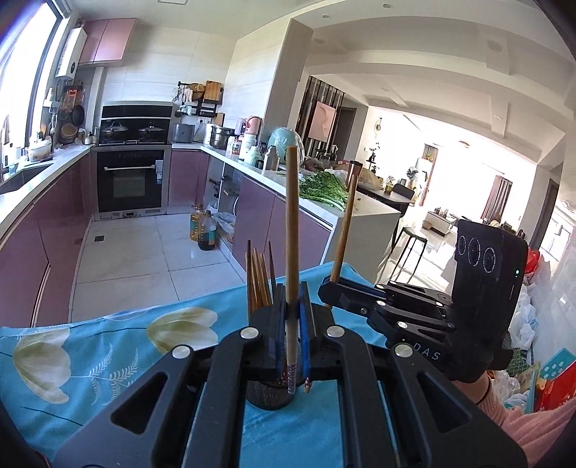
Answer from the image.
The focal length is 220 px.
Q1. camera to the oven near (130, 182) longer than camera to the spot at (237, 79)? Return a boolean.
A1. False

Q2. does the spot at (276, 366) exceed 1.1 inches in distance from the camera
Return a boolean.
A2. True

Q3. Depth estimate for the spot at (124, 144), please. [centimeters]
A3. It's roughly 157.5 centimeters from the lens.

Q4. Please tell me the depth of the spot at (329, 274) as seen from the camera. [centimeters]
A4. 58.5 centimeters from the camera.

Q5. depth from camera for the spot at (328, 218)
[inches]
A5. 34.0 inches from the camera.

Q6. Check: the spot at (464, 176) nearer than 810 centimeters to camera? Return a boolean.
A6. True

